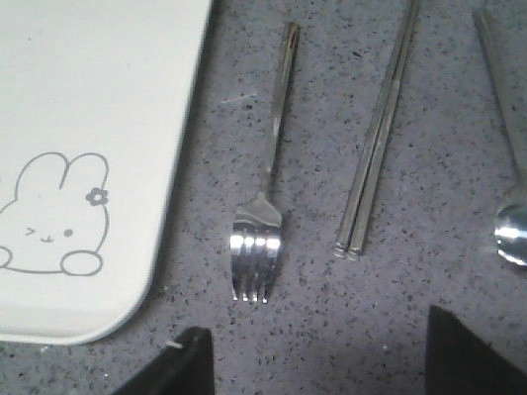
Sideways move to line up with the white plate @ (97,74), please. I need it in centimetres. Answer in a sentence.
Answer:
The sideways correction needed to align the end effector with the white plate @ (97,74) is 13.5 centimetres left.
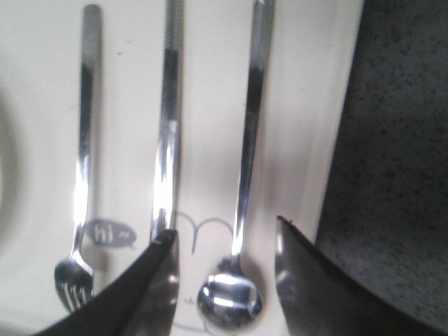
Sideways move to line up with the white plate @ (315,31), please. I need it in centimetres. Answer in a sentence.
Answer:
The sideways correction needed to align the end effector with the white plate @ (315,31) is 4.0 centimetres right.
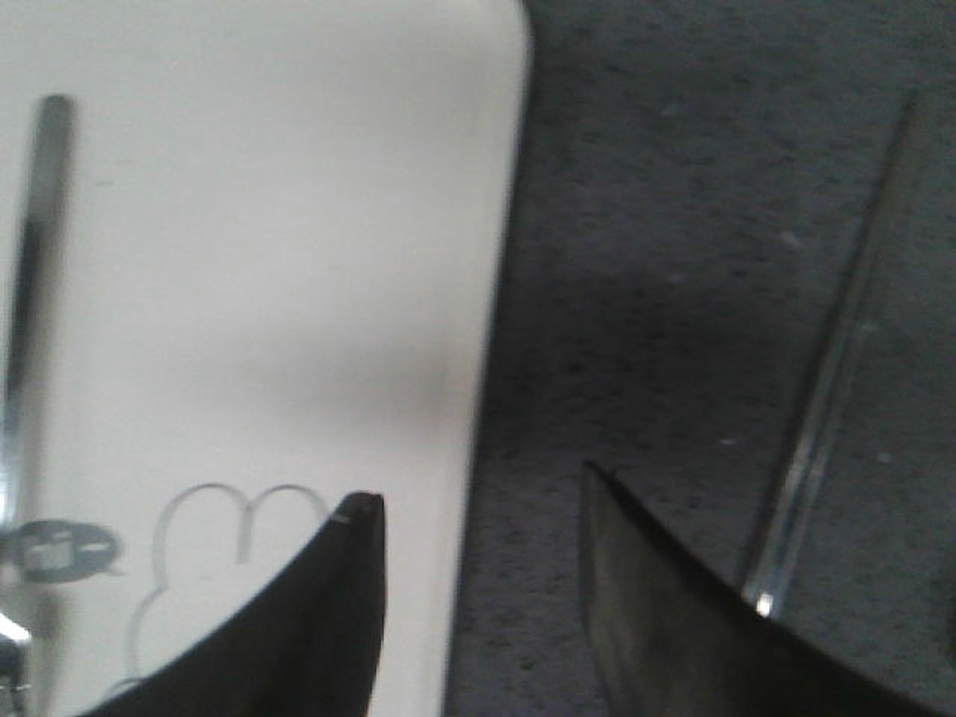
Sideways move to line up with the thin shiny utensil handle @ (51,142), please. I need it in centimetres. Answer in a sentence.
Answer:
The sideways correction needed to align the end effector with the thin shiny utensil handle @ (51,142) is 12.2 centimetres left.
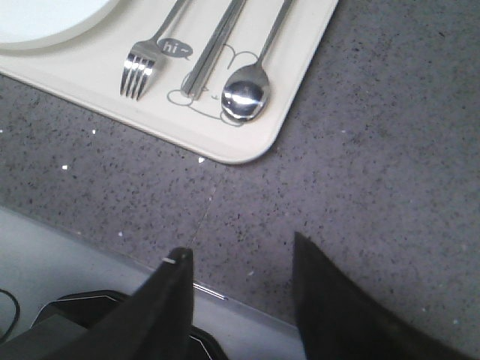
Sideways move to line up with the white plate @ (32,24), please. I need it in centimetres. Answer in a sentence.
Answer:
The sideways correction needed to align the end effector with the white plate @ (32,24) is 18.3 centimetres left.
